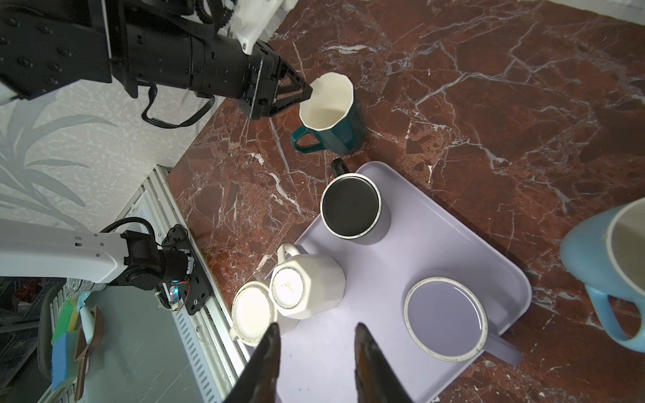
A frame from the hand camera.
### Tell me the sideways distance I'd have to cover to line up with the teal mug near (334, 139).
Right 2.7 centimetres.

### Along the approach vector, what's the offset from the TCP to the teal mug near (334, 139)?
28.5 centimetres.

